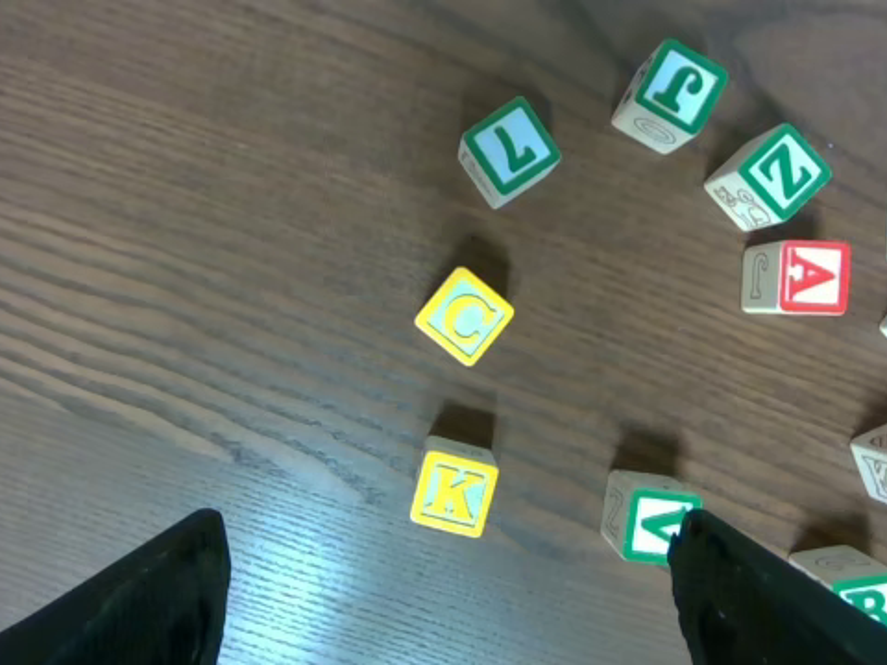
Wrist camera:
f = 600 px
approach-axis distance from fingertips to the yellow cube located at column 464, row 316 ... 14.8 centimeters
sideways move to the yellow cube located at column 464, row 316 ... 0.8 centimeters to the right
